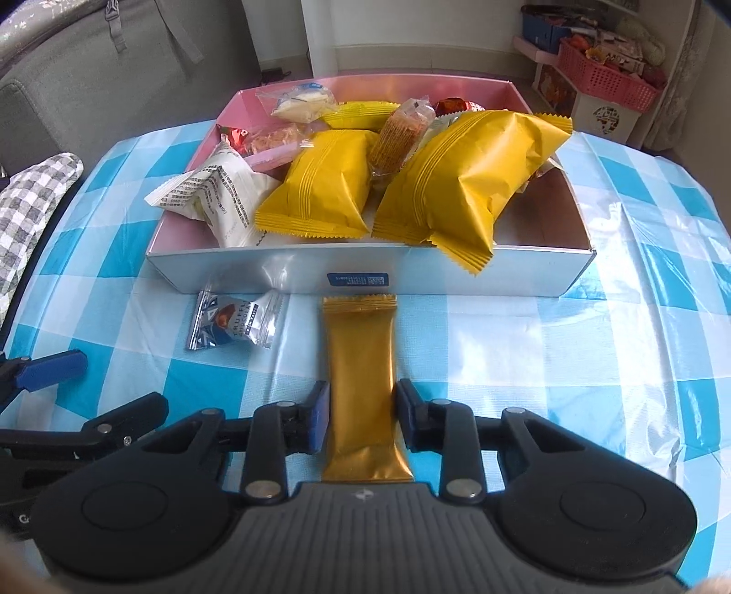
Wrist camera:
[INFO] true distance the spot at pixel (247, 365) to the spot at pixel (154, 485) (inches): 5.2
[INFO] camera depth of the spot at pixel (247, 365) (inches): 7.1
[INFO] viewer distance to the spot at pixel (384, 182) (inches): 7.9
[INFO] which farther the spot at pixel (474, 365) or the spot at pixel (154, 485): spot at pixel (474, 365)
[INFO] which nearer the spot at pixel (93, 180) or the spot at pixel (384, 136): spot at pixel (384, 136)
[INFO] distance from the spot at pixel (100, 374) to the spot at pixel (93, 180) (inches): 10.3
